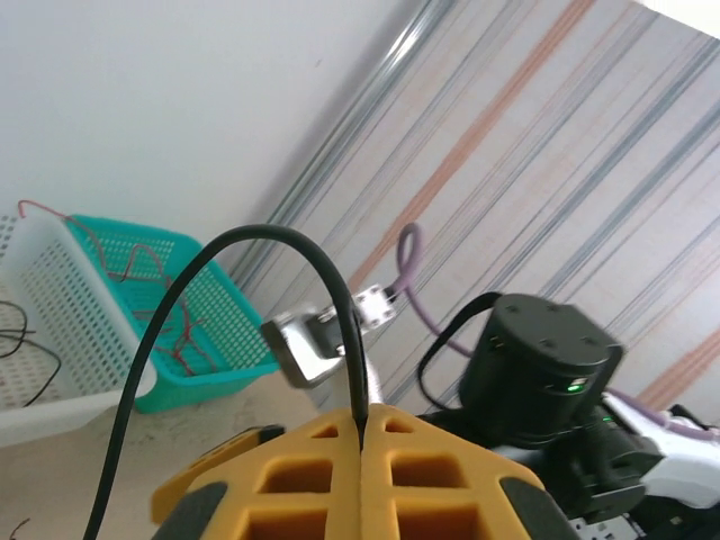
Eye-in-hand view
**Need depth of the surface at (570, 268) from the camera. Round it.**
75cm

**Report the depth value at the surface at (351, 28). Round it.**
88cm

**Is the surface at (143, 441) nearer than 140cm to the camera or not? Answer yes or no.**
yes

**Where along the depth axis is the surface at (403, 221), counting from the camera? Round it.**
91cm

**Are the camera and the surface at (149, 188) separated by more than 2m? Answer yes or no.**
no

